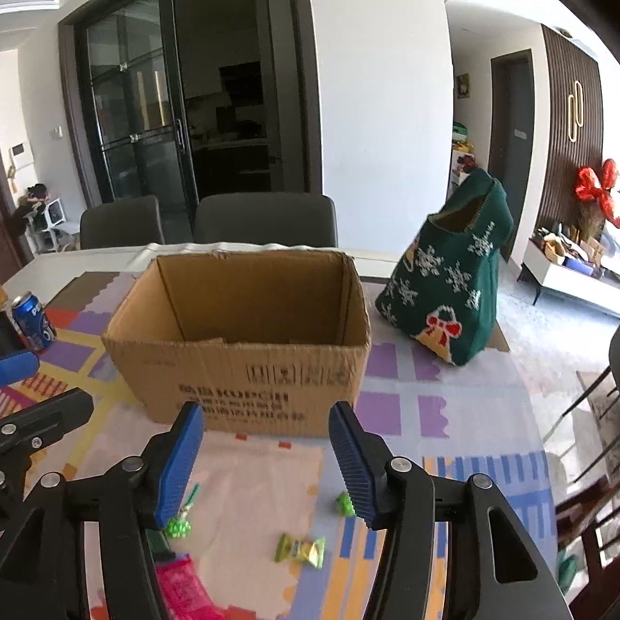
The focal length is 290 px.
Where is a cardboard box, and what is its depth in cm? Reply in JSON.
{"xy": [260, 336], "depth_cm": 40.2}
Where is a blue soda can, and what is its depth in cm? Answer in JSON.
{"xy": [29, 315], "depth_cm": 40.3}
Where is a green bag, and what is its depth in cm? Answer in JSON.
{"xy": [440, 294], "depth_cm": 31.7}
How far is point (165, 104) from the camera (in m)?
1.201
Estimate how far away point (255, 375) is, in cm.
23.1
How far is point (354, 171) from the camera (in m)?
1.139
